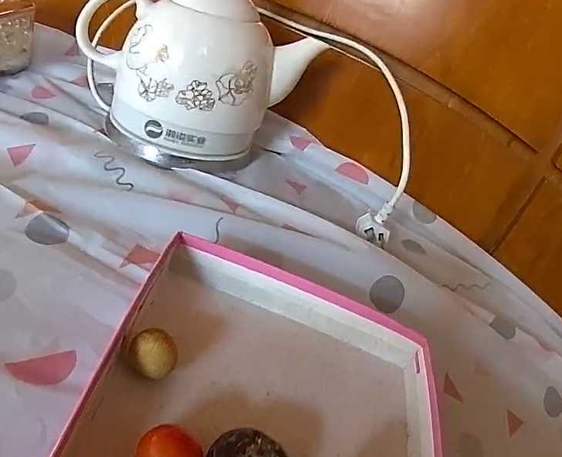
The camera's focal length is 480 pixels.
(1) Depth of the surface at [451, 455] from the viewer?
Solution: 288 mm
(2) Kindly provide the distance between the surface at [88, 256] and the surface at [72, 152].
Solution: 131 mm
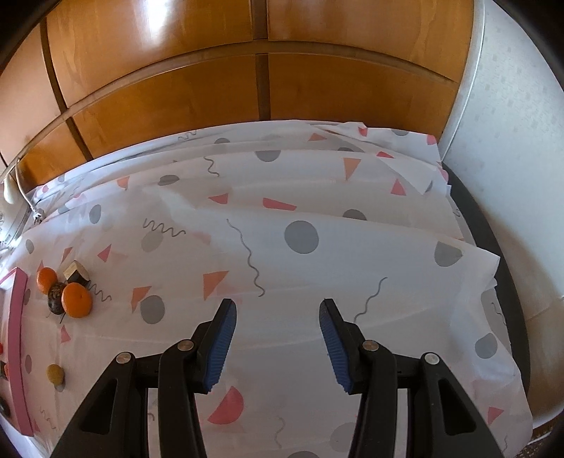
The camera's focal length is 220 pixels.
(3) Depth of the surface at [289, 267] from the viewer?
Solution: 200 mm
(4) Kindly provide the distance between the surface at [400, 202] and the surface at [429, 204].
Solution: 52 mm
